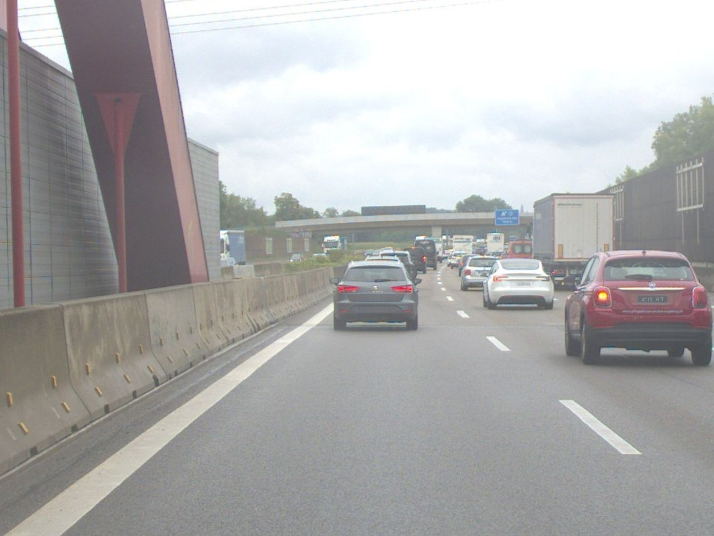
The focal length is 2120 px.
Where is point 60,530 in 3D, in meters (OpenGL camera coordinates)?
(-1.61, -1.42, -11.58)

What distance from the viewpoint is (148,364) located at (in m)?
21.6

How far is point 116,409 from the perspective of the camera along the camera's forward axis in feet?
60.7

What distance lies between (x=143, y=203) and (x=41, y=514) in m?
22.1

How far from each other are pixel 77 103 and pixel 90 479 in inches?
854

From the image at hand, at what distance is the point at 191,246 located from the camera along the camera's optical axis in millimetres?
38730

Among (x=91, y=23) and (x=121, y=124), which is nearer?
(x=91, y=23)

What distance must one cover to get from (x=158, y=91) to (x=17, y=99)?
4838 mm

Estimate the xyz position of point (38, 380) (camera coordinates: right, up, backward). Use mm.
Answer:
(-2310, -809, -15402)

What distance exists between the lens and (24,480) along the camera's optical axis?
45.4 feet

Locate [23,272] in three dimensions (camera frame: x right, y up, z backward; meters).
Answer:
(-4.69, -0.06, -29.92)

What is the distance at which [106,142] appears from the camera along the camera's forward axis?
39.0 meters

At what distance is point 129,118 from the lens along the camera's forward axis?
34272 millimetres

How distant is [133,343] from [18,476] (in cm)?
740

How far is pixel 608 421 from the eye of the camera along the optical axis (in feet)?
62.7

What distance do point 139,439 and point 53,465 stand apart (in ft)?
7.76

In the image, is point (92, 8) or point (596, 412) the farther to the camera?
point (92, 8)

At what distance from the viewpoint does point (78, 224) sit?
3503cm

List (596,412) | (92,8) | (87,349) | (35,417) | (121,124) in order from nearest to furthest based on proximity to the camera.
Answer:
(35,417) < (87,349) < (596,412) < (92,8) < (121,124)

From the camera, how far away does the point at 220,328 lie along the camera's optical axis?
30.2 metres

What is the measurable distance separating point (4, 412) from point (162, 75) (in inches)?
796

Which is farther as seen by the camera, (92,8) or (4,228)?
(92,8)

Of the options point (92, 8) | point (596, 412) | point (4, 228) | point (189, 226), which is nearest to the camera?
point (596, 412)
